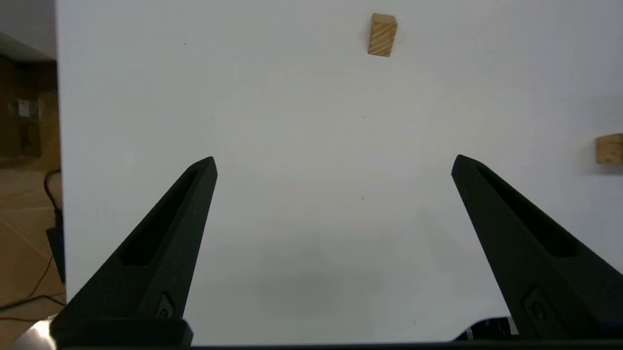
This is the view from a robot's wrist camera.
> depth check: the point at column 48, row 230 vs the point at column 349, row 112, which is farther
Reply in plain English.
Looking at the point at column 48, row 230 and the point at column 349, row 112, the one further back is the point at column 48, row 230.
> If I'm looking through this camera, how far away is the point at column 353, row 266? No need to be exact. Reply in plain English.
The estimated depth of the point at column 353, row 266 from the camera is 13 inches.
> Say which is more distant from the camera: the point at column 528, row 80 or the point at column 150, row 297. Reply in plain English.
When the point at column 528, row 80 and the point at column 150, row 297 are compared by camera distance, the farther is the point at column 528, row 80.
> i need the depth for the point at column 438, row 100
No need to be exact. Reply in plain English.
The z-distance from the camera to the point at column 438, row 100 is 14 inches.
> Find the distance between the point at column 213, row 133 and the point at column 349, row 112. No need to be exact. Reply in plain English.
Between the point at column 213, row 133 and the point at column 349, row 112, the distance is 6 inches.
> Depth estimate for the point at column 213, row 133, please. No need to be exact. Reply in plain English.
Measured from the camera, the point at column 213, row 133 is 13 inches away.
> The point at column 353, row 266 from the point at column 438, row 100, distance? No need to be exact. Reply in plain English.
The direct distance between the point at column 353, row 266 and the point at column 438, row 100 works out to 8 inches.
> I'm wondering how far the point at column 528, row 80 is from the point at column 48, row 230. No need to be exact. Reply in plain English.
Taking depth into account, the point at column 48, row 230 and the point at column 528, row 80 are 52 inches apart.
